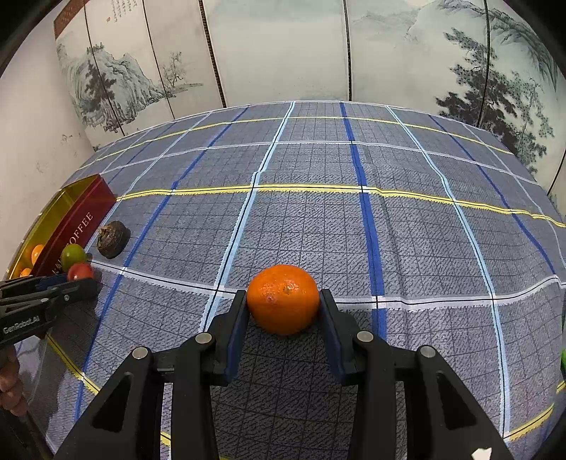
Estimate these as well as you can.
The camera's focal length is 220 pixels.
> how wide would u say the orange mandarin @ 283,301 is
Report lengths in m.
0.037 m
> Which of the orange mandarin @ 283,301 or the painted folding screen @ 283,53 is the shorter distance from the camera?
The orange mandarin
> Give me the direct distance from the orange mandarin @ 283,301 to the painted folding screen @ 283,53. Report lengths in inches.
32.0 in
